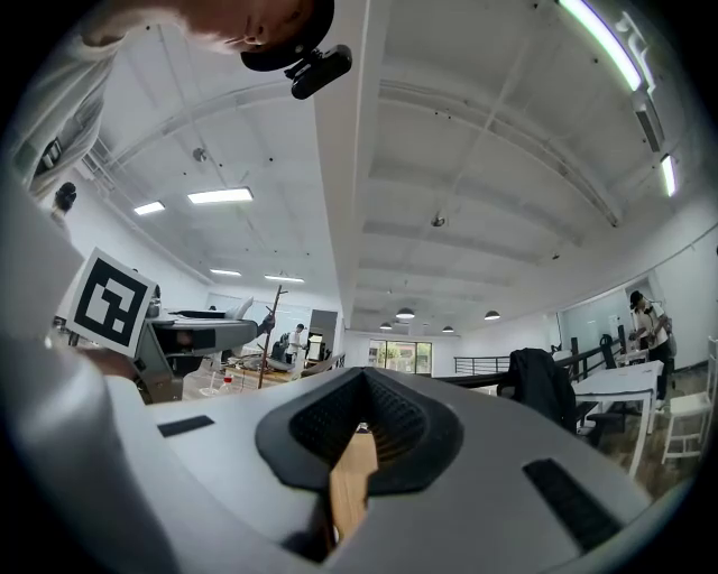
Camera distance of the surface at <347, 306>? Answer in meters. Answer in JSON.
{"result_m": 4.218}

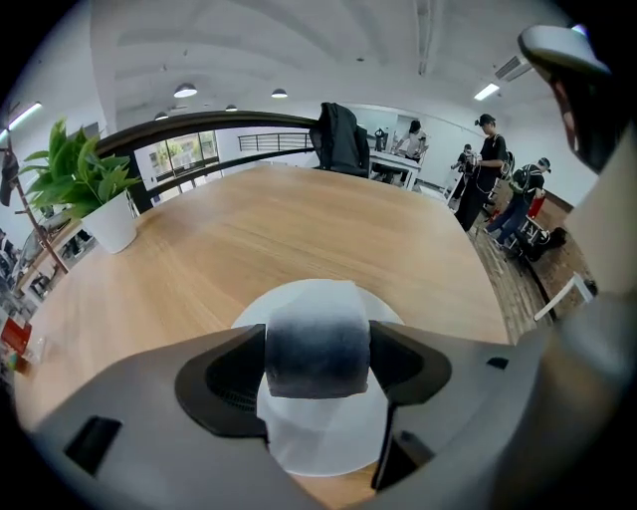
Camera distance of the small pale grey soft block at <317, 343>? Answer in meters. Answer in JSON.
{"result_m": 0.081}

